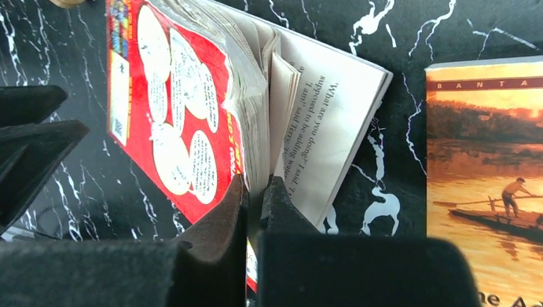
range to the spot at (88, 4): 0.271m
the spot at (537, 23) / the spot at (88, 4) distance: 0.297m
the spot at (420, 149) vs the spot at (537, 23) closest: the spot at (537, 23)
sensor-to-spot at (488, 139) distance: 0.135m
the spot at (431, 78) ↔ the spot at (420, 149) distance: 0.044m
